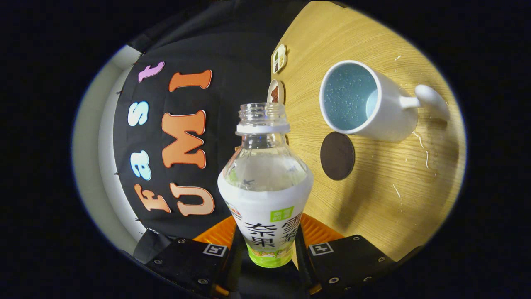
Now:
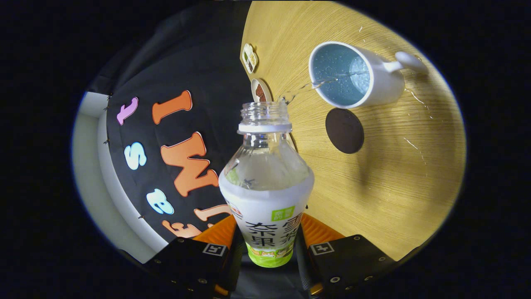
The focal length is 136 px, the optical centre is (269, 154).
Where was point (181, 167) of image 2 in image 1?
[175, 139]
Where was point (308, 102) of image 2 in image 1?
[314, 117]
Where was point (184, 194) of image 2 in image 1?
[167, 165]
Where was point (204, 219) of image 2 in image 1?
[176, 195]
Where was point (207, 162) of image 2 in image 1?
[201, 141]
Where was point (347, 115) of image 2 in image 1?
[345, 142]
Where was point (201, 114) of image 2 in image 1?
[213, 95]
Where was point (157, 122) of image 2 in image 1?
[171, 89]
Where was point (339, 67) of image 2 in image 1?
[355, 90]
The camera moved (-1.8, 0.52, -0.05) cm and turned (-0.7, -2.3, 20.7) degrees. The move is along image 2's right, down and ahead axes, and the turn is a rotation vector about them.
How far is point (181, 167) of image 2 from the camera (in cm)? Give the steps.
Same point in image 1: (175, 139)
Lens distortion: too large to triangulate
Depth by eye ≈ 67.8 cm
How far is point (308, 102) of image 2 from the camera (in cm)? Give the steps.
Same point in image 1: (314, 117)
Lens distortion: too large to triangulate
Depth by eye ≈ 30.7 cm
